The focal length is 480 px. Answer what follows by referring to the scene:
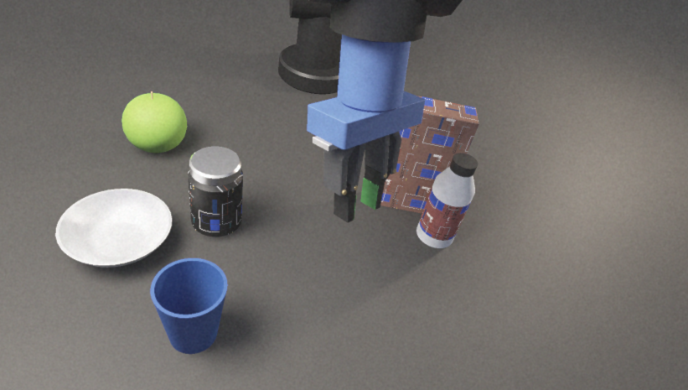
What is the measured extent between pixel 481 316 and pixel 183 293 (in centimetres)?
33.1

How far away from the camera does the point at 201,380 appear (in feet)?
1.482

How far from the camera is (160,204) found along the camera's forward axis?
1.868 ft

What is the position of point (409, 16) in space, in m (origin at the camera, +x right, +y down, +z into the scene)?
(0.051, -0.139, 0.376)

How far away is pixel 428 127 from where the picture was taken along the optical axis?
1.915 ft

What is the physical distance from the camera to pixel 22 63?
79.0 cm

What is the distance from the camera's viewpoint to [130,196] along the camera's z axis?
57.7 centimetres

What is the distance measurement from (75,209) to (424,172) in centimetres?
41.7

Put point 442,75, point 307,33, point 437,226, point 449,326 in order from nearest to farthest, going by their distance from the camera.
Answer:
point 449,326, point 437,226, point 307,33, point 442,75

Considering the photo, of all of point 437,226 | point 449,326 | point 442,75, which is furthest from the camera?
point 442,75

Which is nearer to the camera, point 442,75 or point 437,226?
point 437,226

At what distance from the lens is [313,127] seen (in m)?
0.429

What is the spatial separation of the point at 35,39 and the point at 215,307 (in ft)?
2.326

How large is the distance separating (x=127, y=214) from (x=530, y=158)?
0.635 metres

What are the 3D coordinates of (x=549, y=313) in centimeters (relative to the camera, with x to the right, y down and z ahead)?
(24.7, 14.2, 58.0)

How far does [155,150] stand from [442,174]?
15.04 inches

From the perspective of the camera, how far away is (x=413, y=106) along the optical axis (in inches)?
17.86

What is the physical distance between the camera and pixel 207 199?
53.5 cm

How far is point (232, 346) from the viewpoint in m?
0.482

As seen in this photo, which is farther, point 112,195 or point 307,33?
point 307,33

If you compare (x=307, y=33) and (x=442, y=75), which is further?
(x=442, y=75)

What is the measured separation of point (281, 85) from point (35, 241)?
1.554 feet

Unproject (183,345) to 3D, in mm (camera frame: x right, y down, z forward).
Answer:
(-151, 142, 455)
